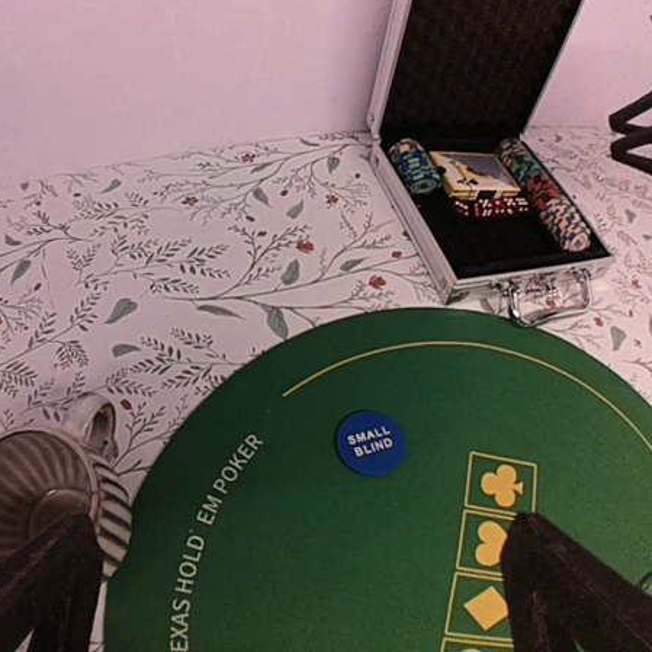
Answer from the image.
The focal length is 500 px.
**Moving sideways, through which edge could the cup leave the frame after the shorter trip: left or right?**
left

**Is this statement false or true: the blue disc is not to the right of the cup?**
false

